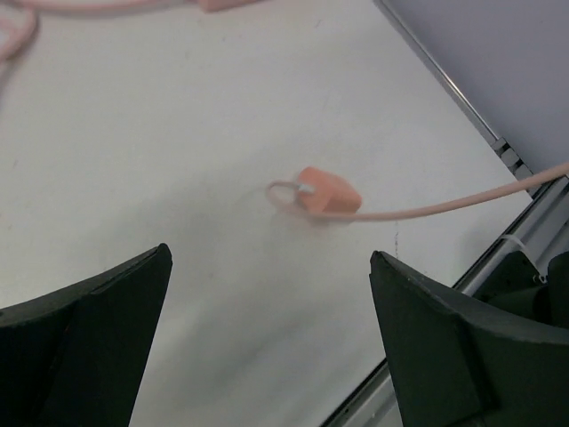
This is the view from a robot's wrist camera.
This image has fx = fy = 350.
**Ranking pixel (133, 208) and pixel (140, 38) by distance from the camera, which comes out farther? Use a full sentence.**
In terms of distance to the camera, between pixel (133, 208) and pixel (140, 38) the larger belongs to pixel (140, 38).

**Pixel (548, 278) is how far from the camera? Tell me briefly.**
The range from the camera to pixel (548, 278) is 26.1 centimeters.

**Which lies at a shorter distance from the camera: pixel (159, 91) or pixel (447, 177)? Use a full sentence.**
Checking pixel (159, 91) against pixel (447, 177), the one with less depth is pixel (159, 91).

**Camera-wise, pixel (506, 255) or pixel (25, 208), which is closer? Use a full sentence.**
Checking pixel (506, 255) against pixel (25, 208), the one with less depth is pixel (25, 208).

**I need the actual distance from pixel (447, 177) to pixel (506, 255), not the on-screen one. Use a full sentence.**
The vector from pixel (447, 177) to pixel (506, 255) has a length of 10.7 centimeters.

